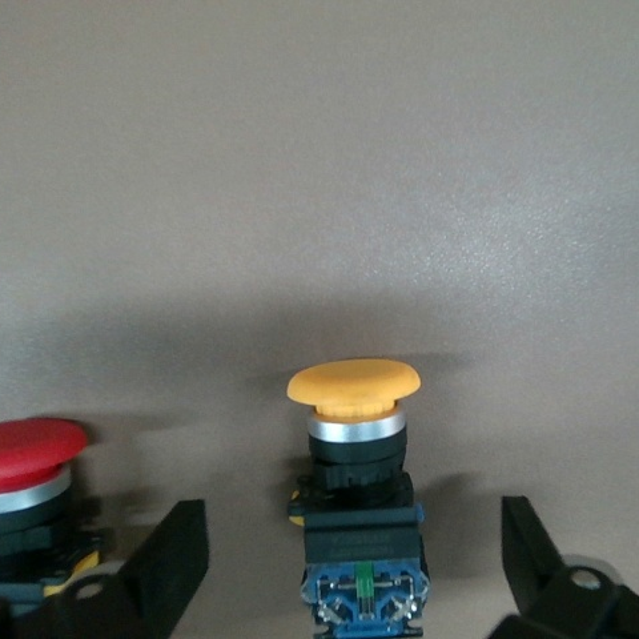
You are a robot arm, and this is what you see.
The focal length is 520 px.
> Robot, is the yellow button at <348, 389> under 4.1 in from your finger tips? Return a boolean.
True
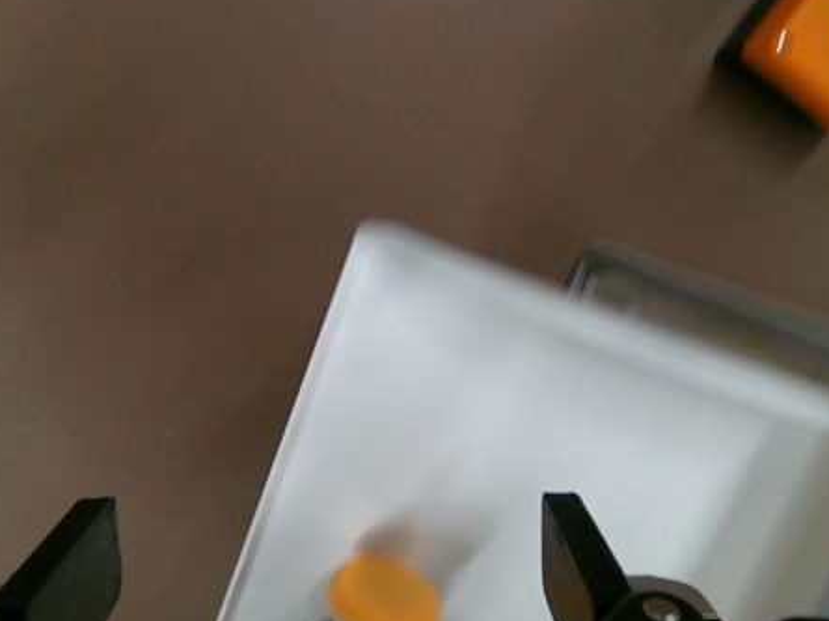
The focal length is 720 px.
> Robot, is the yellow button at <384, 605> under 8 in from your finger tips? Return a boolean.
True
